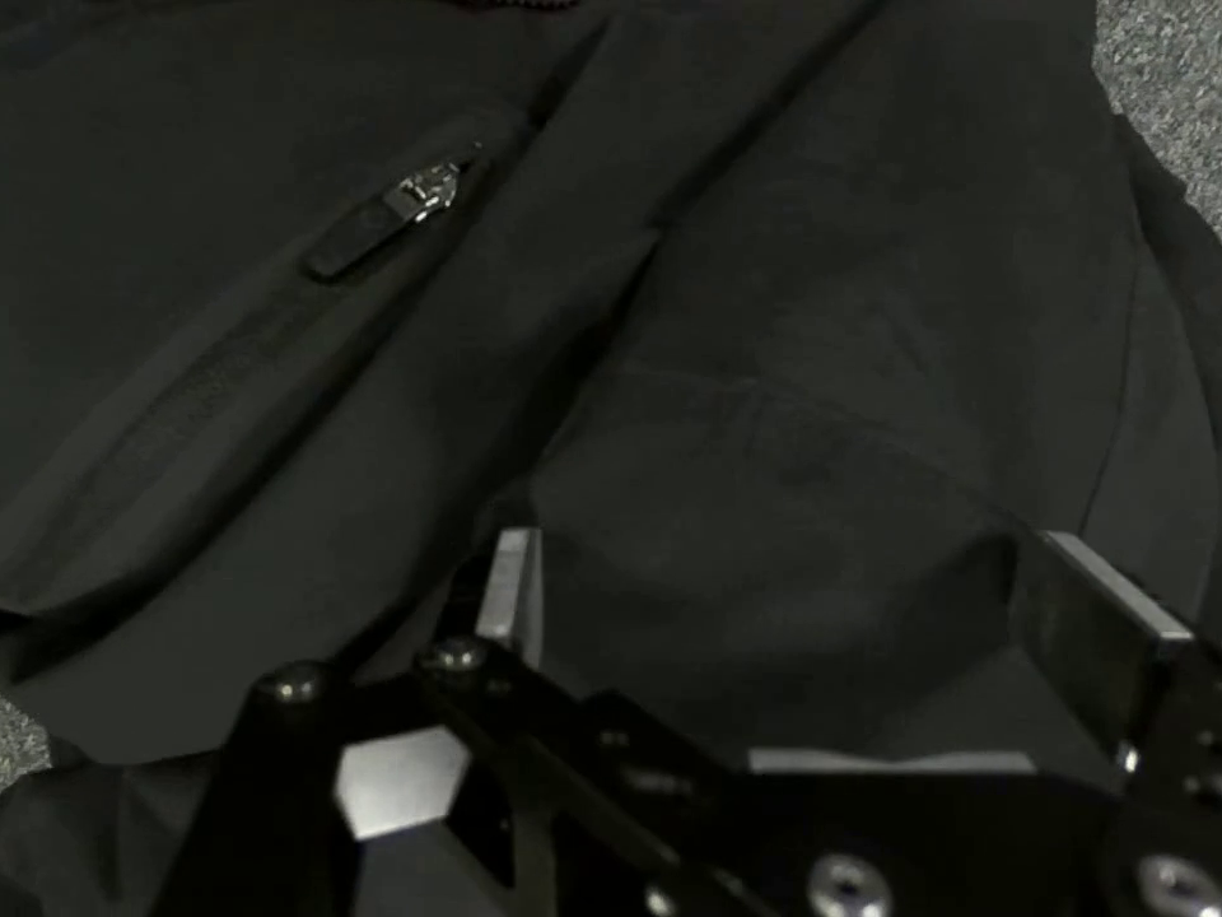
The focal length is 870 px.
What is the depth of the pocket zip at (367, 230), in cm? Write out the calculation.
Real span ≈ 4.2 cm
Edge pixels: (304, 272), (478, 158)
Span in the image = √((478 - 304)² + (272 - 158)²) = 208 px
Depth = focal length · real span / span in the image = 870 · 4.2 / 208 = 17.6 cm
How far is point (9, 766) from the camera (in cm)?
106.7
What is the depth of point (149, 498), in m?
0.174
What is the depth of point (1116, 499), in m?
0.171
